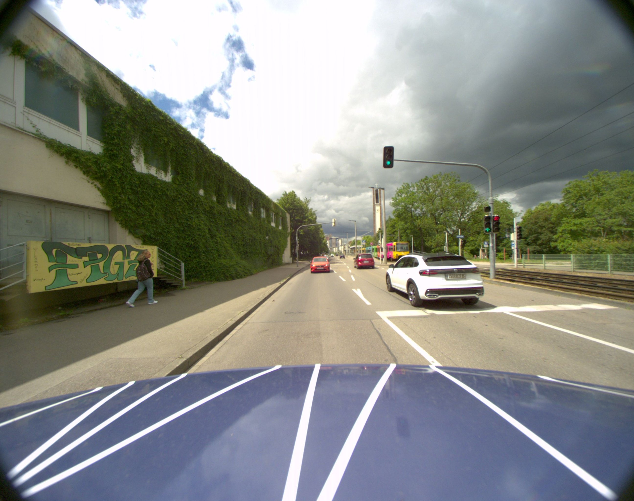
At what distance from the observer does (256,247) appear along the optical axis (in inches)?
833

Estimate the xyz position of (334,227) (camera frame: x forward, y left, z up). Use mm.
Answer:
(29218, -2151, 3365)

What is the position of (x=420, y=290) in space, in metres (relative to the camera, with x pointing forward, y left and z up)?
(5.86, -2.68, -0.98)

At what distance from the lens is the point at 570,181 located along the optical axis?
57.7 metres

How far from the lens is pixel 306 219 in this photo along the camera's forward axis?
3931cm

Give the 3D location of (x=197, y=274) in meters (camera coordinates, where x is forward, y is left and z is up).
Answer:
(13.06, 7.11, -1.28)

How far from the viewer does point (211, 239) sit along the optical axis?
549 inches

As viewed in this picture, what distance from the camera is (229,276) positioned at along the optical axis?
43.1 ft

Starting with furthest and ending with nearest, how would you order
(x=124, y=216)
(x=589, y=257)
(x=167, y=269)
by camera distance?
1. (x=589, y=257)
2. (x=167, y=269)
3. (x=124, y=216)

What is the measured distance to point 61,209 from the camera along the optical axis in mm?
7046

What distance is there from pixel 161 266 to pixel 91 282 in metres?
4.54

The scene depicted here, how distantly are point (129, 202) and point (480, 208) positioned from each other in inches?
2004

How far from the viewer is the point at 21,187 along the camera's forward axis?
5.93 metres

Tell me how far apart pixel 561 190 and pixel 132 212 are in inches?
3364

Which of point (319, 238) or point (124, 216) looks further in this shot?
point (319, 238)

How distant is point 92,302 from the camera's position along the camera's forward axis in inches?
299

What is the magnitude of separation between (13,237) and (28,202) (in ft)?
3.38

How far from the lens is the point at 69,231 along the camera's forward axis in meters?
7.24

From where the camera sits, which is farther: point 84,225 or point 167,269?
point 167,269

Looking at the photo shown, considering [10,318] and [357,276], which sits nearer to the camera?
[10,318]

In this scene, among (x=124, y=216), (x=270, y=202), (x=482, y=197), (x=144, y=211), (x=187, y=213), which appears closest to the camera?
(x=124, y=216)

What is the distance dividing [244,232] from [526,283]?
61.0 feet

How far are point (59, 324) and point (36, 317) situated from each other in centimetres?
142
